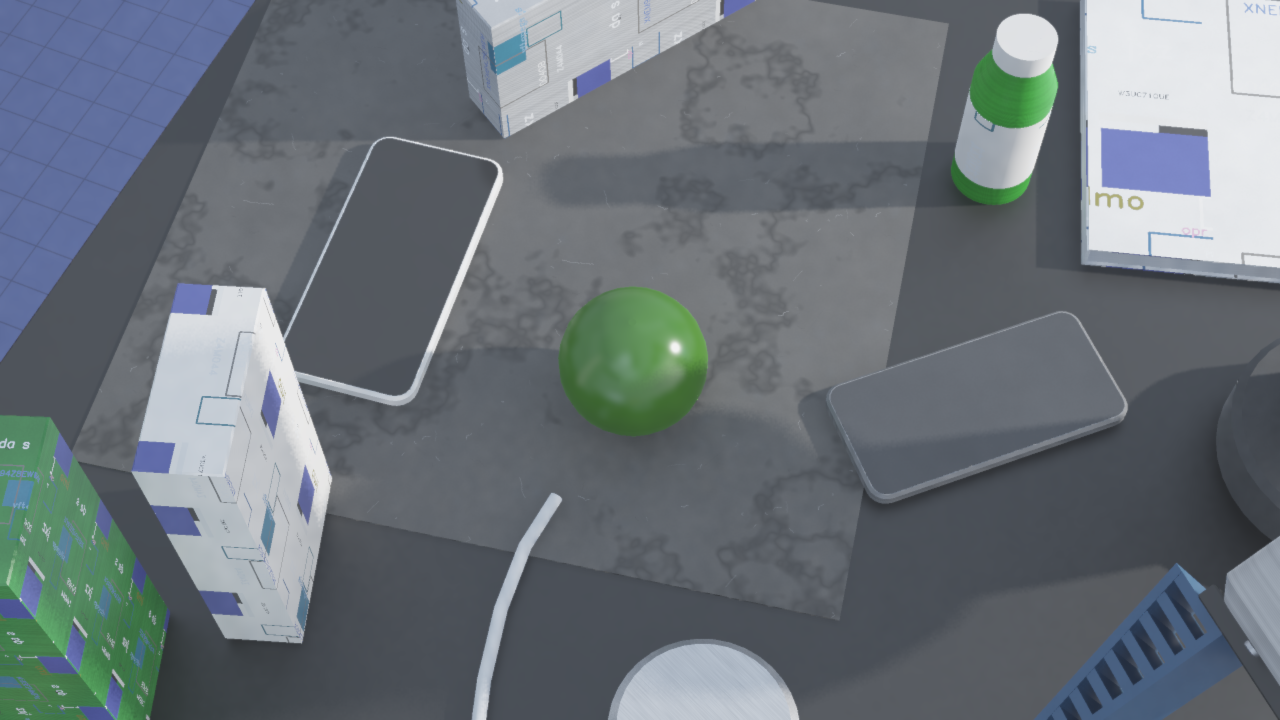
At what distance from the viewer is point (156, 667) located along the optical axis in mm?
821

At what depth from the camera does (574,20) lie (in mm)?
939

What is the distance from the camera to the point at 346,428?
35.02 inches

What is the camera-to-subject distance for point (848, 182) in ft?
3.165

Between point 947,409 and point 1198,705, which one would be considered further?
point 947,409

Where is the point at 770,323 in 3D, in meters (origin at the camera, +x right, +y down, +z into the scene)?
(0.068, -0.019, 0.919)

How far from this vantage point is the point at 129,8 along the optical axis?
211.5cm

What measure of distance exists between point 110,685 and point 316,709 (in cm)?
10.0

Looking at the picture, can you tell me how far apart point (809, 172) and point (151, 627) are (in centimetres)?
42.0

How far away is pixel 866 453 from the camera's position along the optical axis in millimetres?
871

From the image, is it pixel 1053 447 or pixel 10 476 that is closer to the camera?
pixel 10 476

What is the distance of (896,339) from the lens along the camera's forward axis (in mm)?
915

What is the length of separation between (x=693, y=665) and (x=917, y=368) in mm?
206

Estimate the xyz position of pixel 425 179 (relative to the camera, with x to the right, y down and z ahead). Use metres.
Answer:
(-0.116, -0.098, 0.958)

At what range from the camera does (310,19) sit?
1.027 m

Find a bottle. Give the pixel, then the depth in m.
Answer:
(1007, 112), 0.891 m

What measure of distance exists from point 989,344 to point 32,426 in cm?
47.2
